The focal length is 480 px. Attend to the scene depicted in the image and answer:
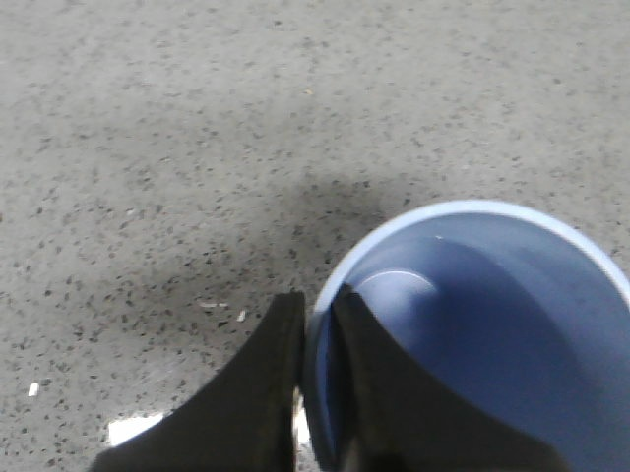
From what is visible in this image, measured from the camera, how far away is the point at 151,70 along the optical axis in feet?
0.718

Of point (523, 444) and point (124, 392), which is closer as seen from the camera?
point (523, 444)

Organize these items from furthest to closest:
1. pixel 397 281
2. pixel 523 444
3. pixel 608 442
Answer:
pixel 397 281 → pixel 608 442 → pixel 523 444

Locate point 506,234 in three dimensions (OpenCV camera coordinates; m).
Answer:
(0.054, 0.006, 0.137)

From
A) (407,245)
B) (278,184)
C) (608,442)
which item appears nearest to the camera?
(608,442)

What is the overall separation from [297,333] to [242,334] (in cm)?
11.0

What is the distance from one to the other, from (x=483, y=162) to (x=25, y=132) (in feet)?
0.675

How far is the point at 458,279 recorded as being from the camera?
17.3cm

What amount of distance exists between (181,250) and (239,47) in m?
0.098

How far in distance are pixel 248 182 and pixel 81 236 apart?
0.073 metres

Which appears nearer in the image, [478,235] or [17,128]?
[478,235]

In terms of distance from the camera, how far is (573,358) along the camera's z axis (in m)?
0.133

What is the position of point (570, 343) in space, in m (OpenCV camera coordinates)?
(0.070, 0.036, 0.135)

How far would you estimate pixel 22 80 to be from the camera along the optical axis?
211 millimetres

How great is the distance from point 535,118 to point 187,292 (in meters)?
0.184

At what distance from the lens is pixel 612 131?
0.243m

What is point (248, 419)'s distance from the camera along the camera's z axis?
0.067m

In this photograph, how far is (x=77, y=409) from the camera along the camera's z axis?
0.192 meters

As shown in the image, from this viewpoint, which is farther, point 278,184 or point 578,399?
point 278,184

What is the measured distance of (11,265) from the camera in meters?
0.198

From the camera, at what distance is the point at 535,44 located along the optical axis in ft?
0.805

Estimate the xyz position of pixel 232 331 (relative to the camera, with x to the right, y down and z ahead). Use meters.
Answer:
(-0.035, 0.050, 0.205)

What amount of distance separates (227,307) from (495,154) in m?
0.144
